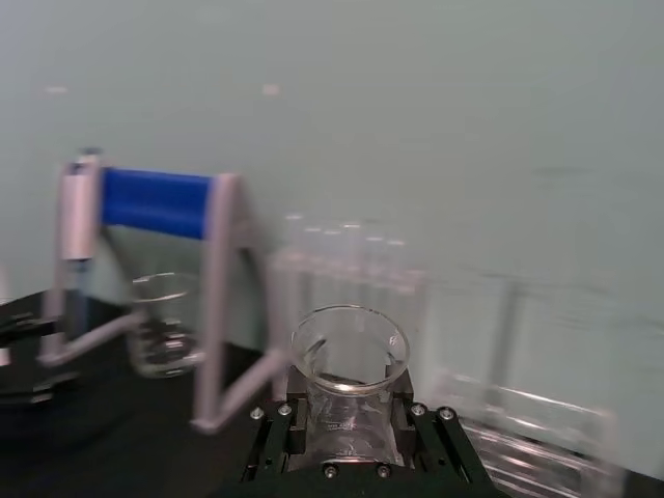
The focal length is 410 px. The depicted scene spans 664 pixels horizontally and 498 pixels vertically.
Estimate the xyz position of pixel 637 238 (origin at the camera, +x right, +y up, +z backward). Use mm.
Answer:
(259, 9, -340)

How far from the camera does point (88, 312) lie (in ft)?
2.32

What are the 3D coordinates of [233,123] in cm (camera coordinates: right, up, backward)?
(-11.9, 15.6, -50.6)

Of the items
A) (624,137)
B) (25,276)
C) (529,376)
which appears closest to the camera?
(624,137)

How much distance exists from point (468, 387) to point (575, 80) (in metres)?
0.32

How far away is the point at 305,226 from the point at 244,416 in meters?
0.23

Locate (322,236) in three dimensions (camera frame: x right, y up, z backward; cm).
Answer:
(-0.8, 1.4, -42.5)

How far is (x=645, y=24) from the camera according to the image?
29.9cm

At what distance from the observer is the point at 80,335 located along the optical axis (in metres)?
0.62

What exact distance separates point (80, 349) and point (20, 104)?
45.0cm

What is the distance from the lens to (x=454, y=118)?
381 mm

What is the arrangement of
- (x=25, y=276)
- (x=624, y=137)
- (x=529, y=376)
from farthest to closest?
1. (x=25, y=276)
2. (x=529, y=376)
3. (x=624, y=137)

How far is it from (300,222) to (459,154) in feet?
0.57

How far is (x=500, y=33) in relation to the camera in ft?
1.13

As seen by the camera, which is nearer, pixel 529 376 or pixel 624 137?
pixel 624 137

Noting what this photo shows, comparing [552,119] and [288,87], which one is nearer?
[552,119]

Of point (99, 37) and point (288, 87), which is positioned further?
point (99, 37)

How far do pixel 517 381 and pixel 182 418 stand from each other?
0.38m

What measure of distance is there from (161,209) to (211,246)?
0.09 meters

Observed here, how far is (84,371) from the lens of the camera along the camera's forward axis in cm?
55.0

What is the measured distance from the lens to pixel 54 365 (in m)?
0.56

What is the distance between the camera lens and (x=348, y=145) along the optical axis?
44.2 cm

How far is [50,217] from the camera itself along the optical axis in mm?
765
